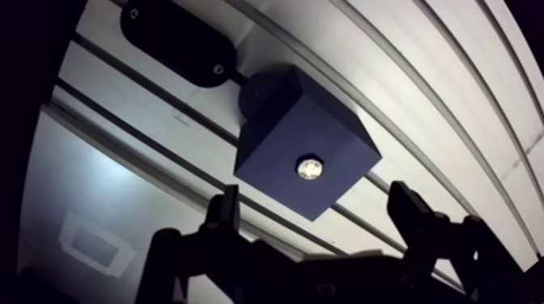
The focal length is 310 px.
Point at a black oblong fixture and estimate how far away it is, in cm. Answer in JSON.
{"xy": [174, 45], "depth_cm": 22.1}
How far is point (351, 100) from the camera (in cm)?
25.8
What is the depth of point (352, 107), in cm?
26.1
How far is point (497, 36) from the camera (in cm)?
21.4
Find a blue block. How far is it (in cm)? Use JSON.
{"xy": [275, 133], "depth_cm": 19.6}
